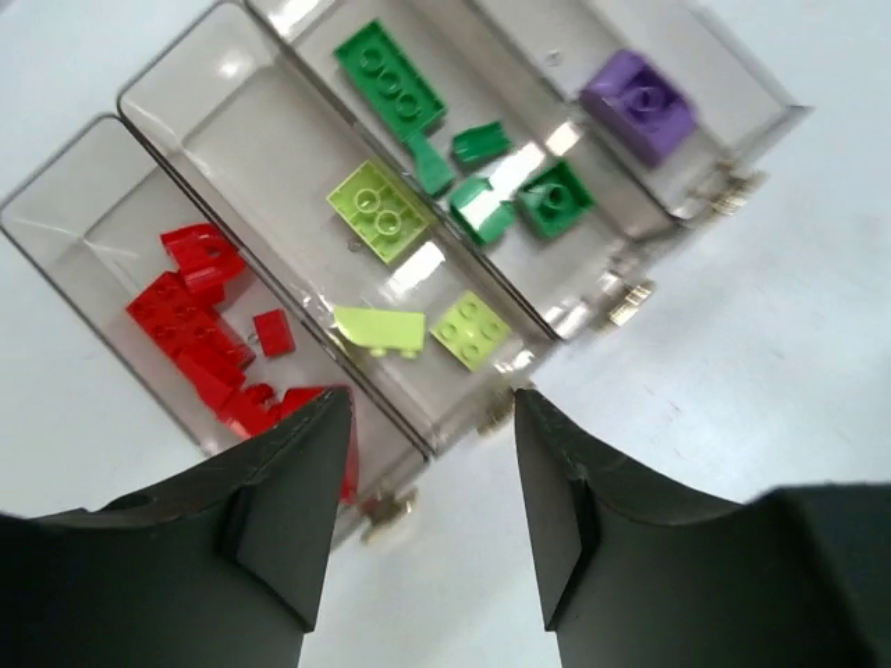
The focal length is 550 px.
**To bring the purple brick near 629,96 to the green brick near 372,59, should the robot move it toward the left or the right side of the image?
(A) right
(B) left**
B

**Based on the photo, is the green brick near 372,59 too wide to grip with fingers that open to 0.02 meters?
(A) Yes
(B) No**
A

